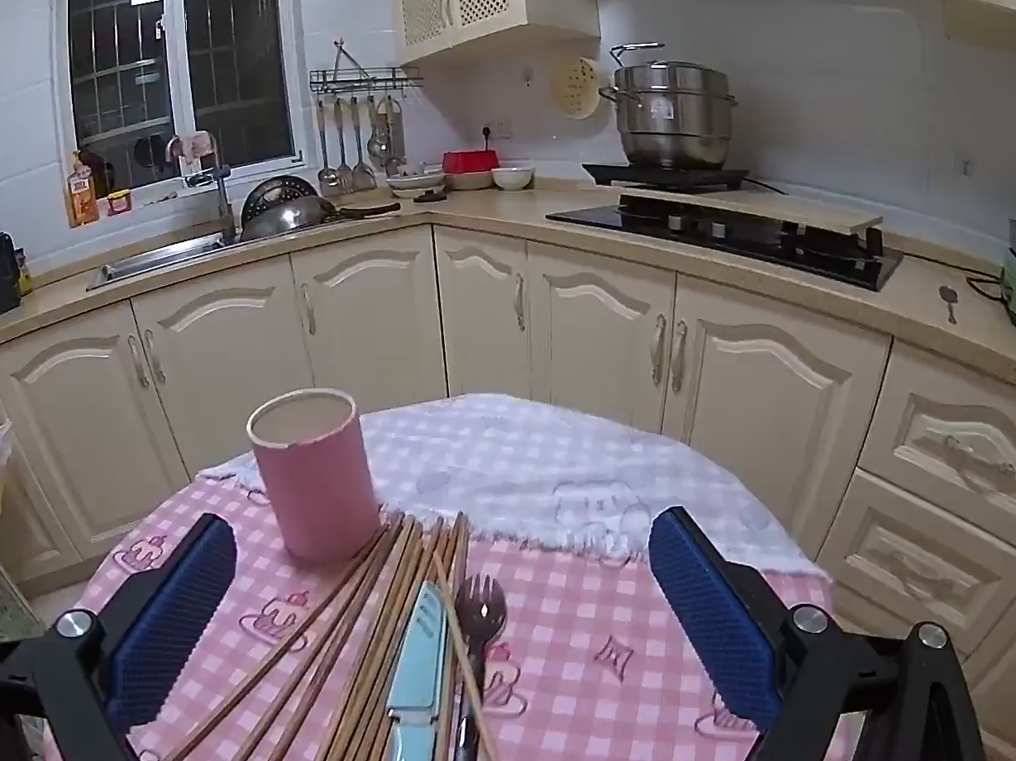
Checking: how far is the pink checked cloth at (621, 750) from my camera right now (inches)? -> 8.0 in
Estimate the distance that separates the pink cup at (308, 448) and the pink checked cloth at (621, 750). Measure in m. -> 0.261 m
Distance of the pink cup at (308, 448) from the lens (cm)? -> 31.6 cm
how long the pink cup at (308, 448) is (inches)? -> 5.2 in
